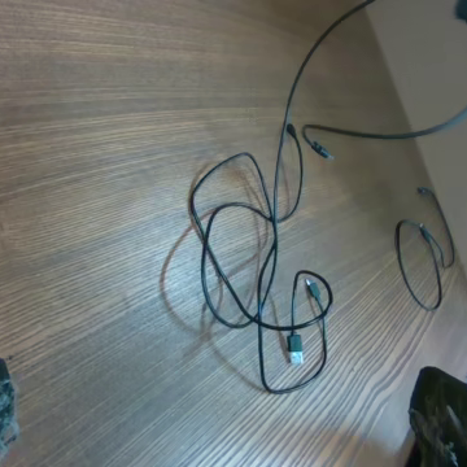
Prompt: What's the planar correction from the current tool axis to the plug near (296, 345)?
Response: Move the gripper 8.3 cm right and 22.7 cm down.

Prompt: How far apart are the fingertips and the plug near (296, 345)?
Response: 36.6 cm in a straight line.

